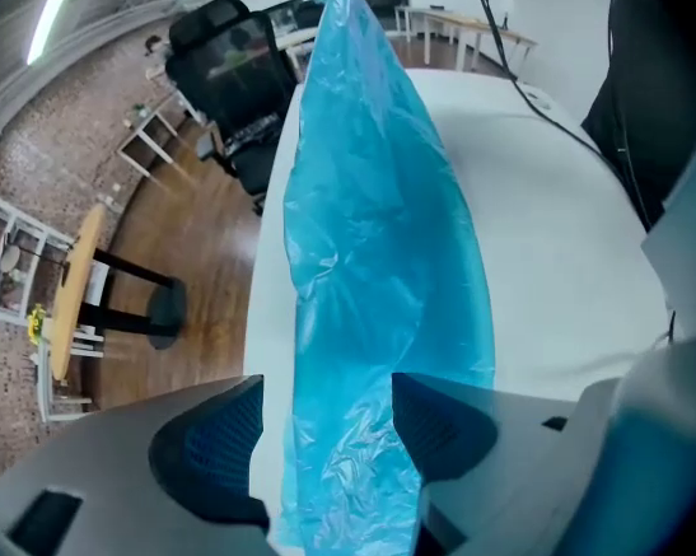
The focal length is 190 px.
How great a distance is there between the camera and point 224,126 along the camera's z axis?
0.686m

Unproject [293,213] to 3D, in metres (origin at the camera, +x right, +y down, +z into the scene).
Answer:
(-0.055, -0.067, 0.186)

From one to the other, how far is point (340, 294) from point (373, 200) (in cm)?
9.7

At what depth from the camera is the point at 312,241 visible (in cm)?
17.5

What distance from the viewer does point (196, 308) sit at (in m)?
1.048

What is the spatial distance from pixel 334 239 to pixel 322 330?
8.1 cm

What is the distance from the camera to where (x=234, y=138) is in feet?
2.434

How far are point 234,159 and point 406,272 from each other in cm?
99.7

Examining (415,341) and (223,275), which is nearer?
(415,341)

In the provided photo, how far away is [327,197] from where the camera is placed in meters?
0.187

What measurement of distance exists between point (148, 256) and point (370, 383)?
91.02 inches

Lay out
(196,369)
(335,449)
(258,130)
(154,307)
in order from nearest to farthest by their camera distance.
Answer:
(335,449) → (258,130) → (196,369) → (154,307)

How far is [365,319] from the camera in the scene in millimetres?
149

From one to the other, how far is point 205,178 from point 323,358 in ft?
7.354

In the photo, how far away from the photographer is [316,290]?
0.160m

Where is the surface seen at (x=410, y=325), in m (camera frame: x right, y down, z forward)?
(0.049, 0.036, 0.146)

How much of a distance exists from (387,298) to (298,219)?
11.4cm

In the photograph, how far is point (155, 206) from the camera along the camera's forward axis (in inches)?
61.29

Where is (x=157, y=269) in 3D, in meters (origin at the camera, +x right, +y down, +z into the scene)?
(-1.682, -0.082, 1.226)

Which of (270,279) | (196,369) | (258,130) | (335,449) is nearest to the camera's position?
(335,449)

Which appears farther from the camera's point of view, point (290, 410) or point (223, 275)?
point (223, 275)

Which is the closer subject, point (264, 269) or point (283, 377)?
point (283, 377)

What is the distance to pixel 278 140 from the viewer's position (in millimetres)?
762
